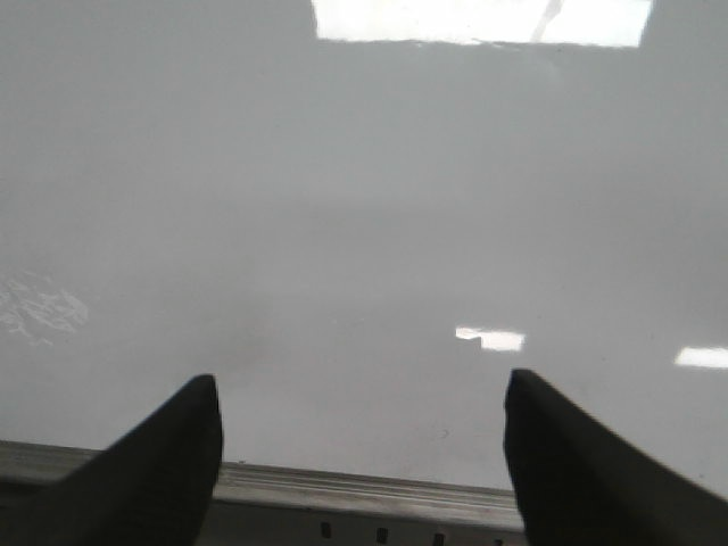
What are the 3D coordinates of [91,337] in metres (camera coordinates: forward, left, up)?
(0.297, 0.146, -0.040)

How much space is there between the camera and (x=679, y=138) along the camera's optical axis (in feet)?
0.92

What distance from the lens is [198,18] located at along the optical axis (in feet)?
0.96

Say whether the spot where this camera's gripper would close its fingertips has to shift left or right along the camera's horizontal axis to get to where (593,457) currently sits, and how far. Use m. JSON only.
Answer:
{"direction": "right", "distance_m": 0.032}

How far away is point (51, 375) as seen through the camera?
0.30 metres

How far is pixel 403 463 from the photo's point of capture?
0.939ft

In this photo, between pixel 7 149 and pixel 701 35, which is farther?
pixel 7 149

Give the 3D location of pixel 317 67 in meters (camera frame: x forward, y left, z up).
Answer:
(0.290, 0.026, 0.100)

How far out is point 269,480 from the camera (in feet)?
0.95

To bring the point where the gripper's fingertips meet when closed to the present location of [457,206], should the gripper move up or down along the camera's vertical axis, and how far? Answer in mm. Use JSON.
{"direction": "up", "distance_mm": 60}

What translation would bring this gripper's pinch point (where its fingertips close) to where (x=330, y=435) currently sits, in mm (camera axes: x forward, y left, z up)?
(171, 20, -58)

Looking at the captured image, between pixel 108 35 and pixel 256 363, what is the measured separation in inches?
7.47

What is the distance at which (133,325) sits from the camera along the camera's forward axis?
0.969 feet

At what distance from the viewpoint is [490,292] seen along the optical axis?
0.28m

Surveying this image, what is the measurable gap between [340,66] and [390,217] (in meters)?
0.08

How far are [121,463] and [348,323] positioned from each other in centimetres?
21.0

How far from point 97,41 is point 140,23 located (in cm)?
2.5

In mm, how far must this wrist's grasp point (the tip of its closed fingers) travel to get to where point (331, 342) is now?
173

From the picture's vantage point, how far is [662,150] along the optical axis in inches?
11.00

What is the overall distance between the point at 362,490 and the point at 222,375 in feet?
0.31

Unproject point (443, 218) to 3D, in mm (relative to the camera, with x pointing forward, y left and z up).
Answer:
(286, -38, 22)

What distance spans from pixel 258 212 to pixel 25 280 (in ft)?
0.43

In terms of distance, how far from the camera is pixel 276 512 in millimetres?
284
